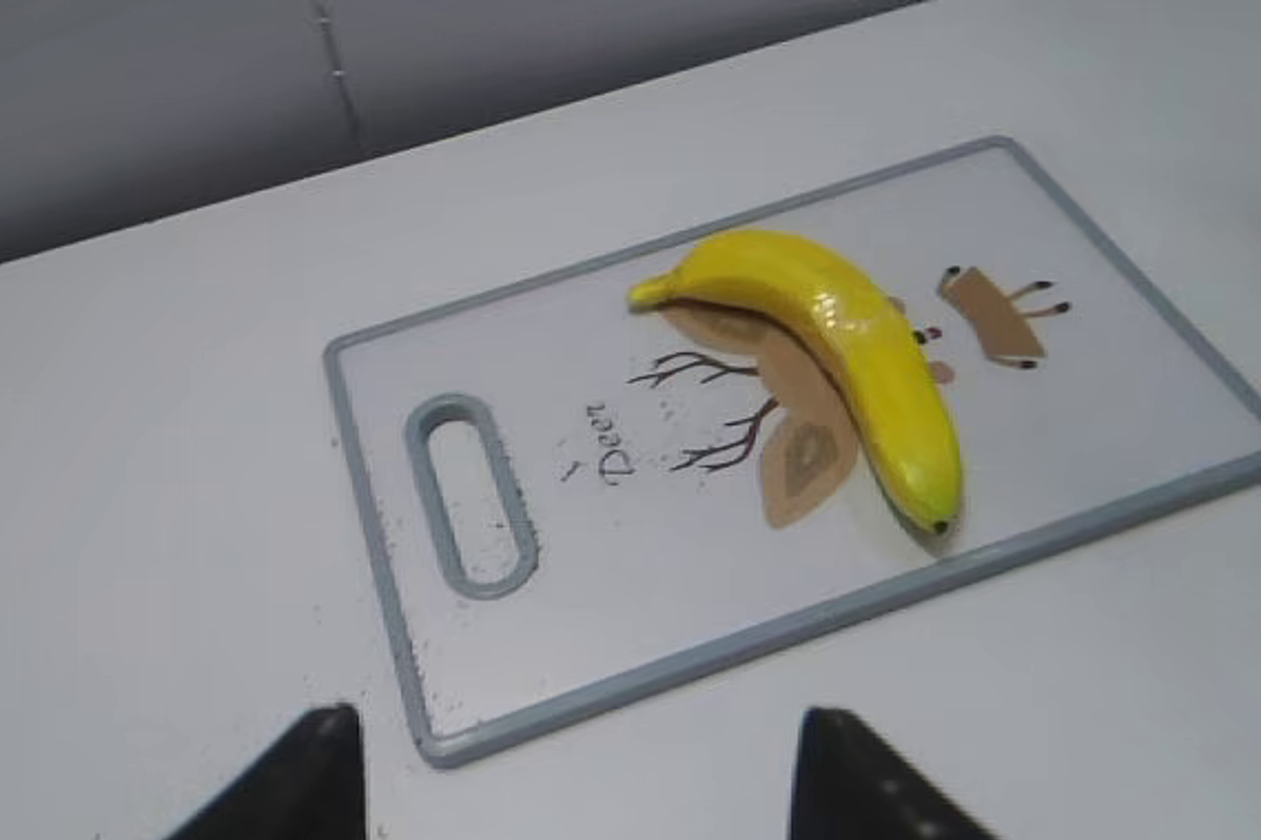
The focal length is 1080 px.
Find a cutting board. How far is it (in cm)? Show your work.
Position in the image: (619, 504)
Endpoints: (370, 561), (1162, 296)
Size in pixels = √((1162 - 370)² + (561 - 296)²) = 835 px
Physical size ≈ 35.9 cm
Depth = focal length · physical size / size in pixels = 1080 · 35.9 / 835 = 46.4 cm
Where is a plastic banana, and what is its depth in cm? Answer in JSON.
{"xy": [781, 275], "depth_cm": 47.3}
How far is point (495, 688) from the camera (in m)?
0.411
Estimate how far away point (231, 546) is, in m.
0.475
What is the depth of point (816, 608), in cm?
41.0
